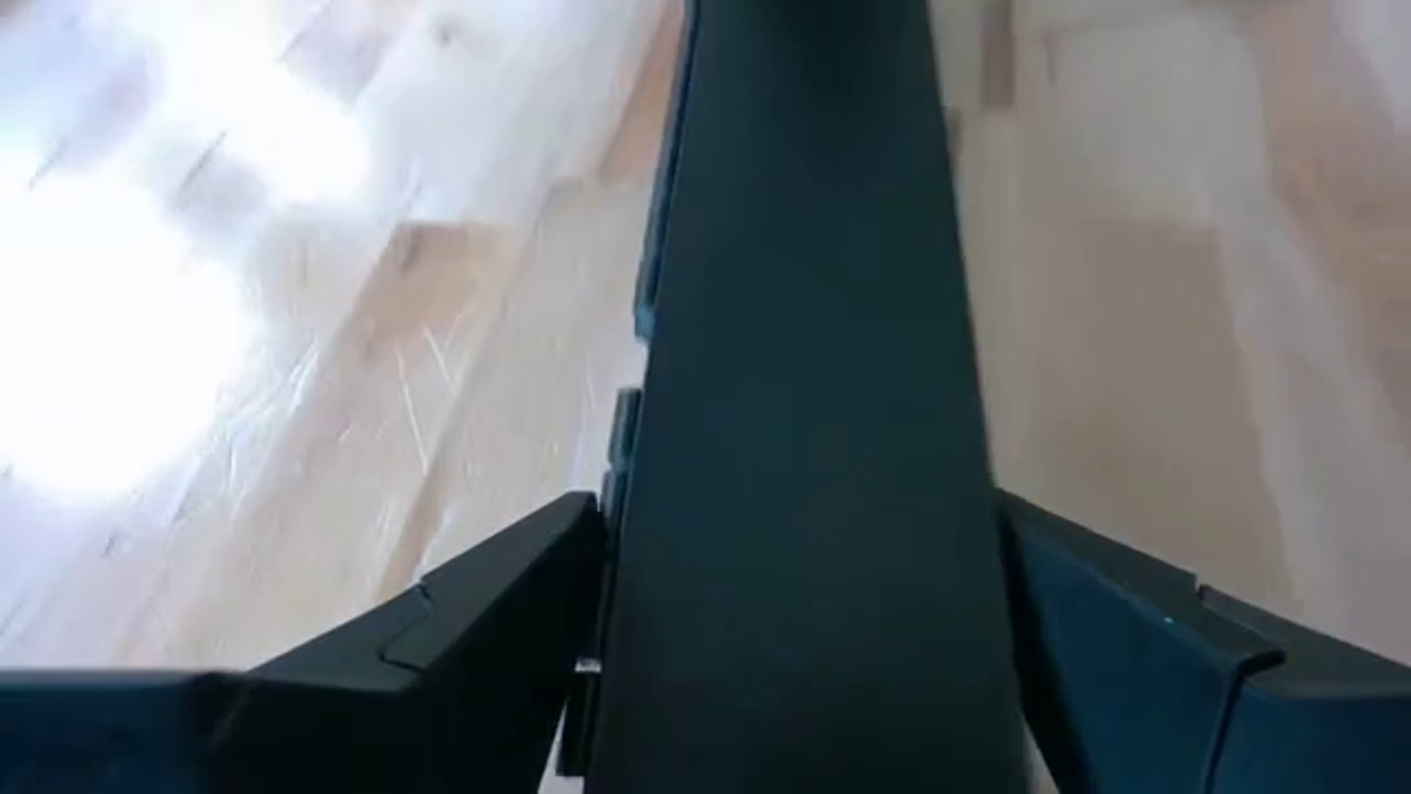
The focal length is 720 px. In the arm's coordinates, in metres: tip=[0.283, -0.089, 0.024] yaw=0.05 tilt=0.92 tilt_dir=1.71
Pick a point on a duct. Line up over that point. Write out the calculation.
Duct: at (805, 331)
Spot straight below the gripper: (776, 526)
Offset right in the image ≈ 0.006 m
Offset up in the image ≈ 0.023 m
Image right, in the arm's axes = (cos(yaw), sin(yaw)) = (cos(0.05), sin(0.05)) = (0.999, 0.050)
Image up, in the arm's axes = (-sin(yaw), cos(yaw)) = (-0.050, 0.999)
Move = offset right · image right + offset up · image up = 0.006 · (0.999, 0.050) + 0.023 · (-0.050, 0.999) = (0.005, 0.023) m
New position = tip + move = (0.283, -0.089) + (0.005, 0.023) = (0.288, -0.066) m
Distance to move = √(0.005² + 0.023²) = 0.024 m
Lined up to begin with (within 0.02 m)? 0.024 ≥ 0.02, so no
